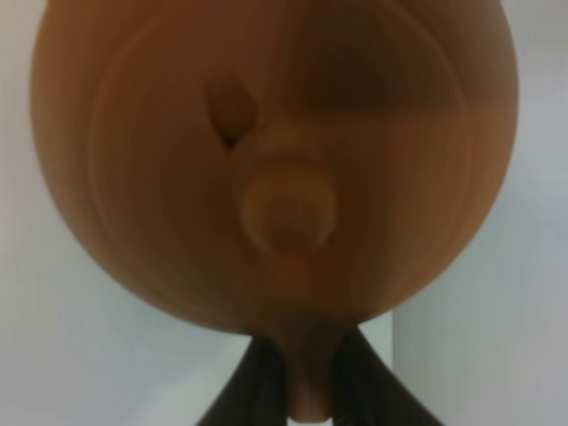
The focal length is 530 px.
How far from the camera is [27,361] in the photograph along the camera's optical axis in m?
0.149

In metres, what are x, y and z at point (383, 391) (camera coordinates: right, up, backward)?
(0.016, -0.028, -0.087)

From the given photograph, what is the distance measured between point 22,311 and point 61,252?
0.059 ft

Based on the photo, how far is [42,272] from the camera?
14.6cm

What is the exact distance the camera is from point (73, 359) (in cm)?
15.9

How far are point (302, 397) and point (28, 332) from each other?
0.273ft

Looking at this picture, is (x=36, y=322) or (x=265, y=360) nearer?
(x=265, y=360)

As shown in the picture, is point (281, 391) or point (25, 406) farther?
point (25, 406)

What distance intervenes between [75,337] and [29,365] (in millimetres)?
14

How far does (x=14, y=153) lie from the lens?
0.134 metres

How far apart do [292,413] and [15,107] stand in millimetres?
97

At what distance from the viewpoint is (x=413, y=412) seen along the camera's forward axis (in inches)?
3.19

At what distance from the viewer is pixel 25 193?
13.8cm

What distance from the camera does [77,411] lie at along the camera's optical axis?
6.44 inches

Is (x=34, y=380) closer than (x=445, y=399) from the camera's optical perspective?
Yes

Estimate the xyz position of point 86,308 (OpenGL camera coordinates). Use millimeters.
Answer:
(-57, -27, -158)

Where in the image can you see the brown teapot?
(274, 168)

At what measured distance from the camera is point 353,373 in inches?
3.66
